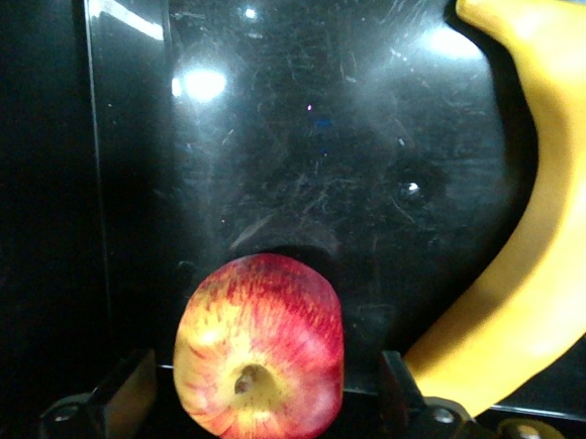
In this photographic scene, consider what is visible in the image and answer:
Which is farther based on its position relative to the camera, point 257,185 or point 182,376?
point 257,185

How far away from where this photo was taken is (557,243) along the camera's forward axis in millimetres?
141

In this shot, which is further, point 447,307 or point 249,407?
point 447,307

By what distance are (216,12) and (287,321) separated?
0.430 feet

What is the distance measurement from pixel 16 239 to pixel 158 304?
78 mm

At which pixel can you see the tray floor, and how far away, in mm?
[298,130], 176 mm

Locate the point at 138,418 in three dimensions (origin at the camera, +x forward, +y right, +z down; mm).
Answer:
(136, -54, 70)

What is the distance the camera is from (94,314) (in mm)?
201

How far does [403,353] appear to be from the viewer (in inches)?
7.80

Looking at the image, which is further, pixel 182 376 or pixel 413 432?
pixel 182 376

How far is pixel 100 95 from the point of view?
181mm

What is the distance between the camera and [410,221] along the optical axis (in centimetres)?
18.0

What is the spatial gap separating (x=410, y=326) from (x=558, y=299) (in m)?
0.069

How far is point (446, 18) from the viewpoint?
0.516 ft

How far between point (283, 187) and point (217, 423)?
0.333 ft

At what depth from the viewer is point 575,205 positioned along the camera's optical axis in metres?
0.137

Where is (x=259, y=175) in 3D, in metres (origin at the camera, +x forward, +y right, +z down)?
(0.183, -0.016, -0.021)

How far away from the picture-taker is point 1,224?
141mm
